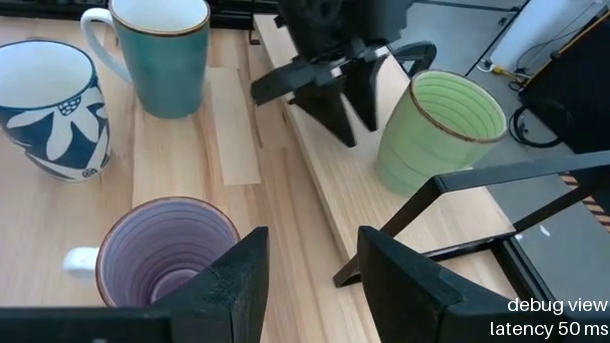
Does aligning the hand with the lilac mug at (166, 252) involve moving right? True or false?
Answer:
False.
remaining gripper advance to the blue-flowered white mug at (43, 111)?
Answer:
5.8 inches.
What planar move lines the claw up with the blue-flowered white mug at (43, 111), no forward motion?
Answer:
Left: 7.6 inches, up: 0.8 inches.
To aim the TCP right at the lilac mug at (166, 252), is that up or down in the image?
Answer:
Down.
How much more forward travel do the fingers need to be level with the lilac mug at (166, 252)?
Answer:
4.9 inches.
